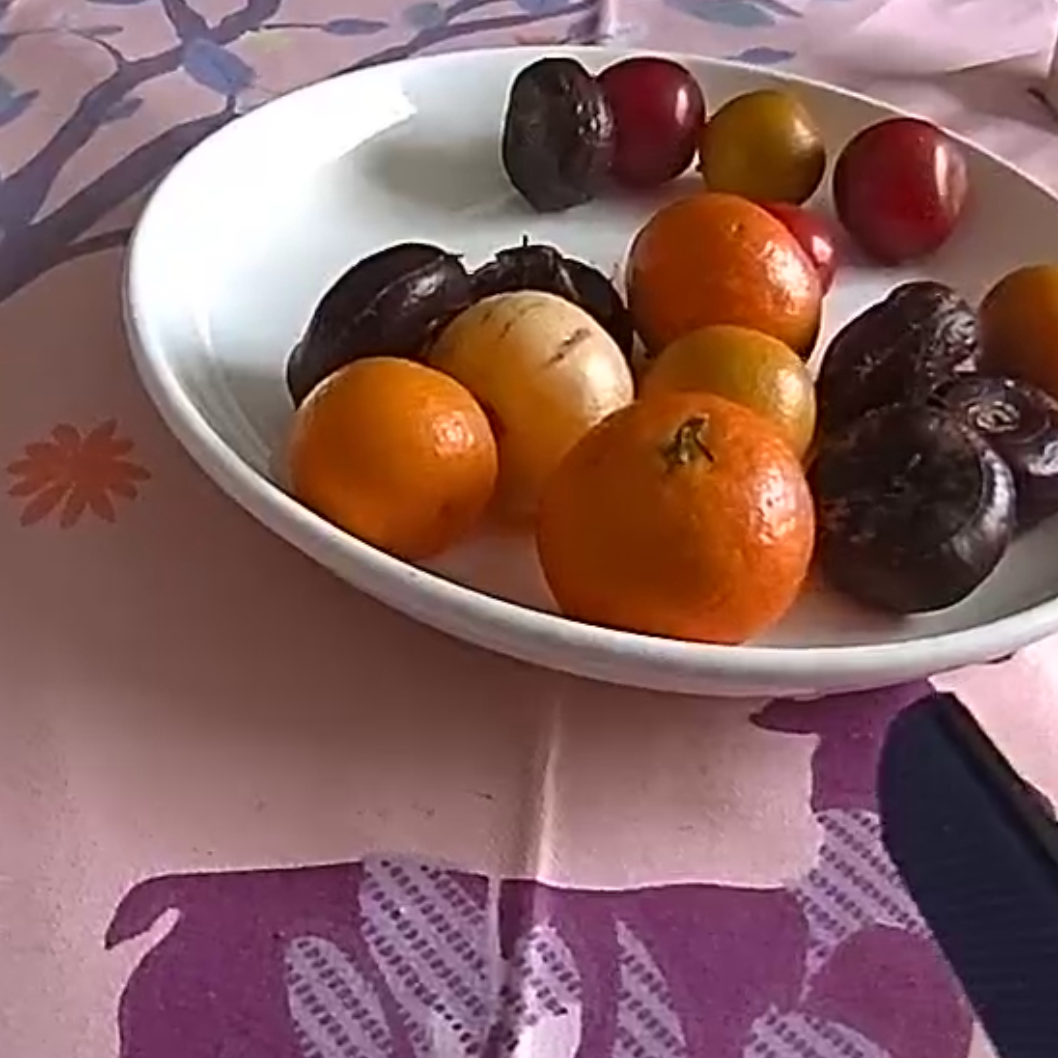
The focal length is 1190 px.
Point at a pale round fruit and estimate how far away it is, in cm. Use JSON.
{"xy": [541, 369], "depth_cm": 21.1}
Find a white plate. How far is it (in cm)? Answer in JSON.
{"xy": [369, 159], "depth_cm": 33.6}
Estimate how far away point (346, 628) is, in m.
0.222
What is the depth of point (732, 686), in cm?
17.5
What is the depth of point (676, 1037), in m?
0.156
